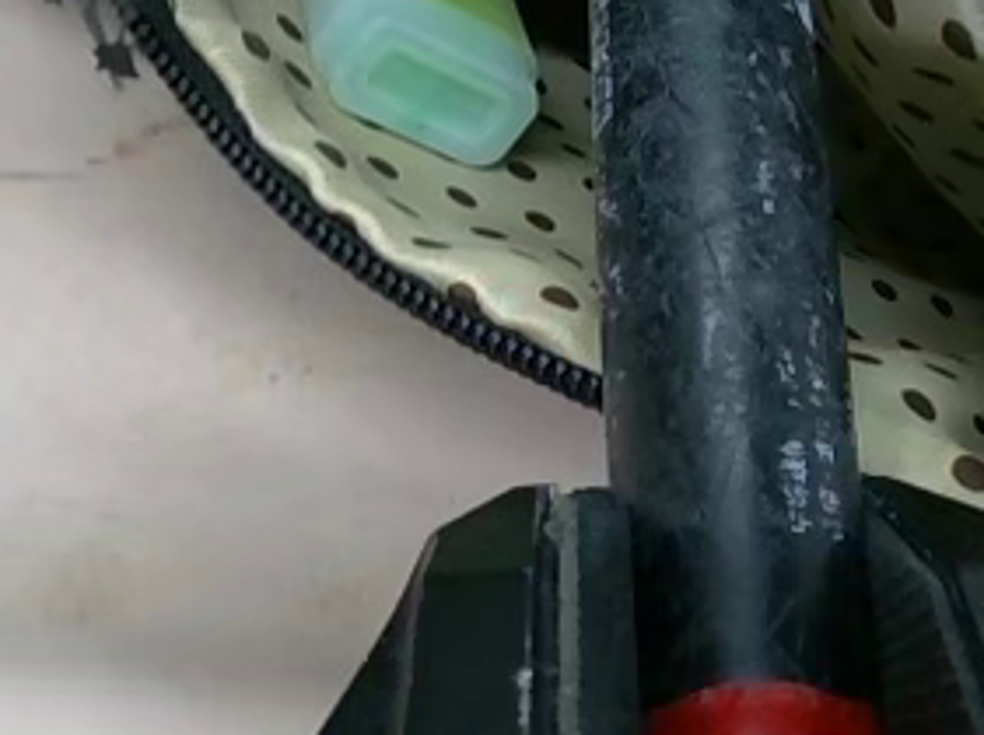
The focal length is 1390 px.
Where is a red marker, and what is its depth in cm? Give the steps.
Location: (730, 491)
Edges: (611, 475), (856, 459)
Apparent size = √((856 − 611)² + (475 − 459)²) = 246 px
True size ≈ 1.7 cm
Depth = focal length × true size ÷ apparent size = 1390 × 1.7 ÷ 246 = 9.6 cm
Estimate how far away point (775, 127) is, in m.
0.102
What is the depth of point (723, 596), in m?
0.088
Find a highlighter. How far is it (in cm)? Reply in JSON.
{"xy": [407, 1], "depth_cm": 13.3}
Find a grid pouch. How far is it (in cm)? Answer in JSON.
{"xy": [943, 33], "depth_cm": 10.9}
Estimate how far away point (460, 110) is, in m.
0.139
